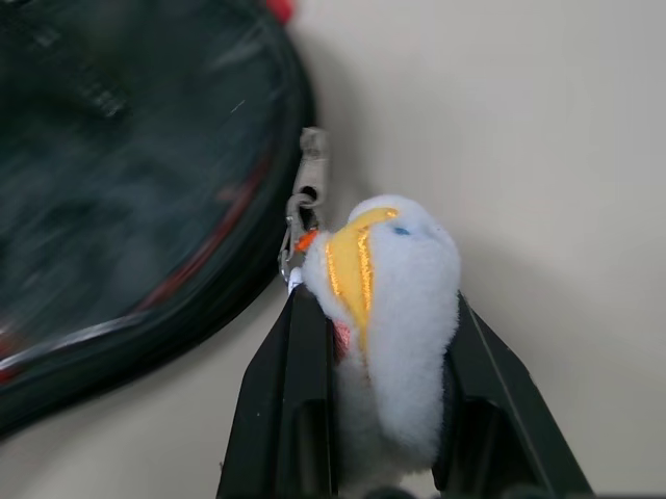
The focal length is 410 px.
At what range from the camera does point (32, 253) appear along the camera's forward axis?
15.1cm

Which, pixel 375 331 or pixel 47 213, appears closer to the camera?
pixel 375 331

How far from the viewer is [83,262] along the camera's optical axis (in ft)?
0.49

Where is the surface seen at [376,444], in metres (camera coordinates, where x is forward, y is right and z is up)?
(0.064, 0.008, -0.031)

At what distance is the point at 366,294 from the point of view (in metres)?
0.07

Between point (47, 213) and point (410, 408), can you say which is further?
point (47, 213)

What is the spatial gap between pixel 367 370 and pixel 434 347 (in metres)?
0.01

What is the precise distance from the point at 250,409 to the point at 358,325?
0.02 meters

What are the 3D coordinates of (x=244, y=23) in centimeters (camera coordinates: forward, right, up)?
(18.1, -3.7, 10.0)

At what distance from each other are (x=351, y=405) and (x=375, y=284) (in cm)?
2.0

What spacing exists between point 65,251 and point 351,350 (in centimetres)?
13.2

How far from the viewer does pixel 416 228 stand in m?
0.08

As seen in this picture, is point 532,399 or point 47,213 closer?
point 532,399

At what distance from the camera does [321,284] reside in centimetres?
7.8

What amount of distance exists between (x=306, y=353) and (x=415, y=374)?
1.7 centimetres

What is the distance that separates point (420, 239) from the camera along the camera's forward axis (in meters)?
0.07

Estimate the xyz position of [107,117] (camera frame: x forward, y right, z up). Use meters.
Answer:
(0.176, -0.094, 0.056)

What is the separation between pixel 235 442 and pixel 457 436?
0.107 feet

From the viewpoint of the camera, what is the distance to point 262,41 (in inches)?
6.97

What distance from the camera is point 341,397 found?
66mm

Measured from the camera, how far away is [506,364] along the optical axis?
0.06 meters
